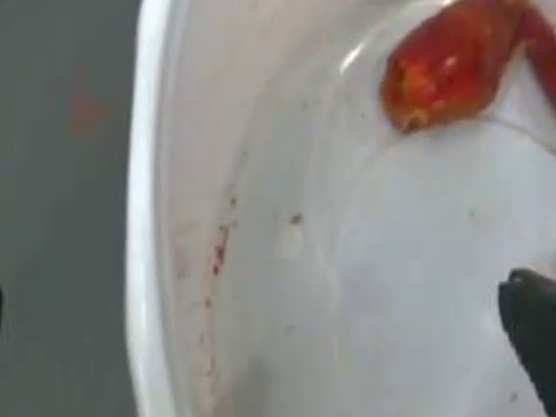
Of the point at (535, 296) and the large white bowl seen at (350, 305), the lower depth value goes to the point at (535, 296).
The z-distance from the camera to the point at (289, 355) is one hundred ninety-seven millimetres.
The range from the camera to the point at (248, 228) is two hundred three millimetres.
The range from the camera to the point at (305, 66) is two hundred nineteen millimetres.
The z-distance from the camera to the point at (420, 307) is two hundred nine millimetres.
